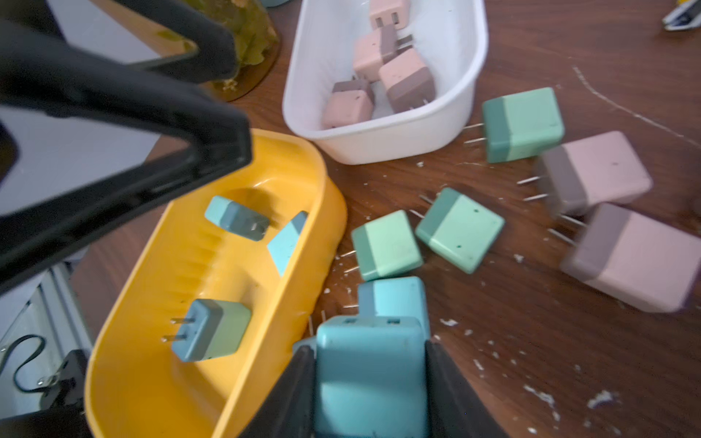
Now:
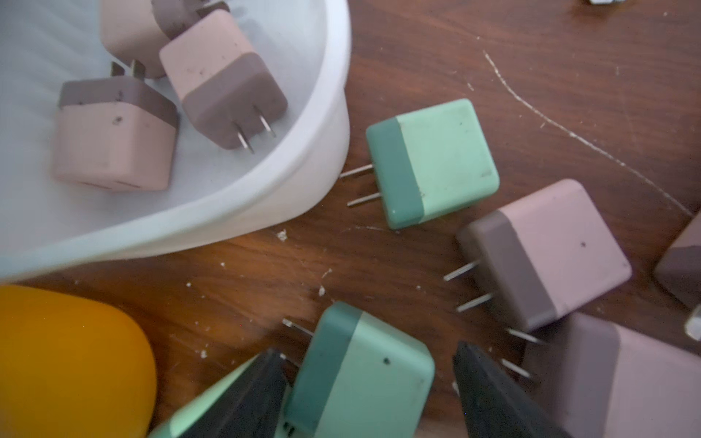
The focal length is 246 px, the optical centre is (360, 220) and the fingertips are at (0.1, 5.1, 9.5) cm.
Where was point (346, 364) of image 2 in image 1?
[452, 210]
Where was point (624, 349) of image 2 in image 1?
[633, 221]
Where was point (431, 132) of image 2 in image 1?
[523, 103]
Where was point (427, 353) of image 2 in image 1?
[501, 216]
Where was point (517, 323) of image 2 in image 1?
[561, 206]
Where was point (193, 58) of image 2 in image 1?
[396, 70]
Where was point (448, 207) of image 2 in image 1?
[527, 143]
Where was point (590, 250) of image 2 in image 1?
[620, 167]
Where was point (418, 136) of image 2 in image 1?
[514, 105]
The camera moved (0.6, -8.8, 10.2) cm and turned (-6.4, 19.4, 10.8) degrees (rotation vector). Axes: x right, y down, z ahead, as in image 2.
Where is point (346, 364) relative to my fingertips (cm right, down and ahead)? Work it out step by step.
In image 1: (452, 210)
Lens distortion: small
With the camera's turn undone = (452, 210) rotated by (6.4, -19.4, -10.8) degrees = (360, 175)
Disparity in y = 175 - 364 = -189 px
Pixels from centre = 175 - 220 = -45 px
Depth = (focal length * move down - pixels from centre * move ahead) / disparity = (246 * (-8.8) - (-45) * 10.2) / (-189) = (-2164.8 - (-459)) / (-189) = -1705.8 / (-189) = 9.0 cm
Right of the camera ≈ -0.5 cm
Down from the camera ≈ 4.9 cm
From the fingertips = (right, down, depth) - fingertips = (-0.5, 4.9, 9.0) - (0.1, 5.1, 9.5) = (-0.6, -0.2, -0.5) cm
Between the fingers? yes
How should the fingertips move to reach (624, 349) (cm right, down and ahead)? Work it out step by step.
In image 1: (633, 221)
Lens distortion: small
With the camera's turn undone = (633, 221) rotated by (6.4, -19.4, -10.8) degrees = (491, 163)
Disparity in y = 163 - 349 = -186 px
Pixels from centre = 163 - 220 = -57 px
Depth = (focal length * move down - pixels from centre * move ahead) / disparity = (246 * (-8.8) - (-57) * 10.2) / (-186) = (-2164.8 - (-581.4)) / (-186) = -1583.4 / (-186) = 8.5 cm
Right of the camera ≈ 9.2 cm
Down from the camera ≈ 4.2 cm
From the fingertips = (right, down, depth) - fingertips = (9.2, 4.2, 8.5) - (0.1, 5.1, 9.5) = (9.1, -0.9, -1.0) cm
Between the fingers? no
